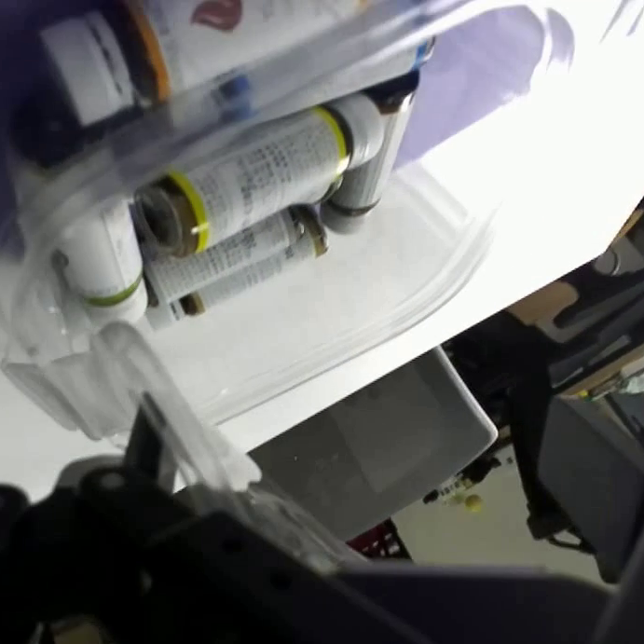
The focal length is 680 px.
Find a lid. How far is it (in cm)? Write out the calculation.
Location: (355, 105)
Endpoints: (349, 96), (369, 157)
Span in the image = sqrt((369 - 349)^2 + (157 - 96)^2) = 64 px
Actual span ≈ 1.9 cm
Distance = focal length * actual span / span in the image = 680 * 1.9 / 64 = 20.2 cm
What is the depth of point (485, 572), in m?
0.097
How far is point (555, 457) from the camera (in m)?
0.155
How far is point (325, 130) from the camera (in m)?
0.192
